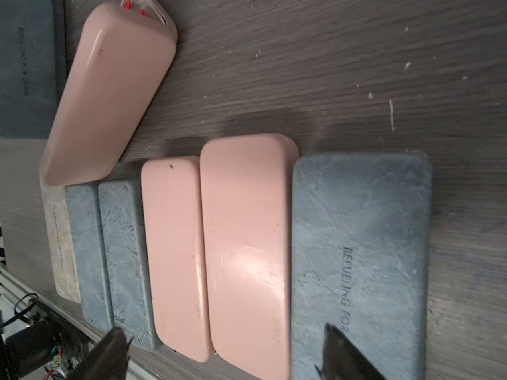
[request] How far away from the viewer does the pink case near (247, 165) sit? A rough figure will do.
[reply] roughly 18cm
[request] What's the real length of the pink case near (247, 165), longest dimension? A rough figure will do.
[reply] roughly 16cm
